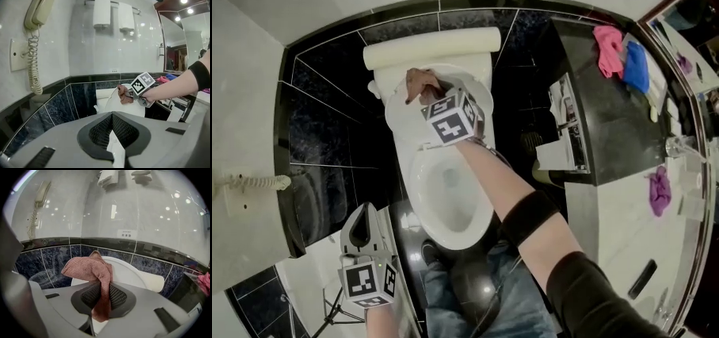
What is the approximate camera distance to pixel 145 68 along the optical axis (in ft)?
1.94

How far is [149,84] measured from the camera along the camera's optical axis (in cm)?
21.0

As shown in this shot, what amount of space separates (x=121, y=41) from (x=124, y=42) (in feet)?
0.11

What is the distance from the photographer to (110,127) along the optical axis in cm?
10.0

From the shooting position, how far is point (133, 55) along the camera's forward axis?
1.744 ft

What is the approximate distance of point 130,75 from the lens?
57.8 cm

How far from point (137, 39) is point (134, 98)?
1.971 ft

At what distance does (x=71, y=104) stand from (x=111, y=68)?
47.1 centimetres

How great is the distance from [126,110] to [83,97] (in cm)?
39.5

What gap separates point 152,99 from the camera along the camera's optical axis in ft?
0.74

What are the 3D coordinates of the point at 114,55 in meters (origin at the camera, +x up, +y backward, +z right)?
(0.254, -0.507, 0.086)

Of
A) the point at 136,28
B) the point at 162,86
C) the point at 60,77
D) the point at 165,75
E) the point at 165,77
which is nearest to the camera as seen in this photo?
the point at 162,86

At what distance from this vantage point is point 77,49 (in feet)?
1.47

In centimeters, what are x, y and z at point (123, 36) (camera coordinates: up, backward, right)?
(44.4, -46.8, 16.9)

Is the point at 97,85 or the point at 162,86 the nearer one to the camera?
the point at 162,86

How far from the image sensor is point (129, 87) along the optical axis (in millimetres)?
404

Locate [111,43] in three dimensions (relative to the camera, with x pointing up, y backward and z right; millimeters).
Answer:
(354, -474, 53)

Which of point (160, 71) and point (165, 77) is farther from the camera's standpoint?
point (160, 71)

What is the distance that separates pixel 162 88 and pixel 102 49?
1.647 feet

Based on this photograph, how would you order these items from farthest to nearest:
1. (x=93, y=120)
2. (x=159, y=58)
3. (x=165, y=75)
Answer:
1. (x=165, y=75)
2. (x=159, y=58)
3. (x=93, y=120)

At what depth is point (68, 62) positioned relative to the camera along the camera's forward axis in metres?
0.46

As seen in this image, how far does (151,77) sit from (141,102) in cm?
12.9

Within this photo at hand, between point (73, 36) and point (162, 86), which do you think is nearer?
point (162, 86)
